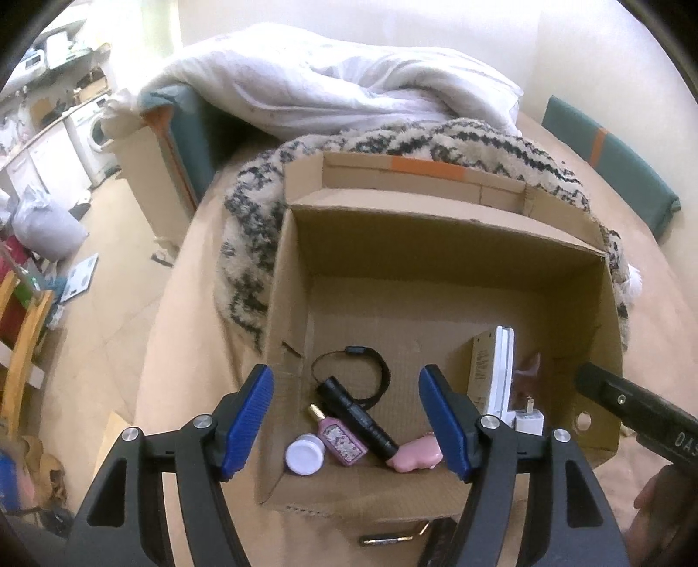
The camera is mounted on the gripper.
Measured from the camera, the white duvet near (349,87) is 423 millimeters away.
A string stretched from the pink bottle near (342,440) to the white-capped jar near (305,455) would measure 42 millimeters.
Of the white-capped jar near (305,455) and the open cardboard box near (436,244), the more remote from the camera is the open cardboard box.
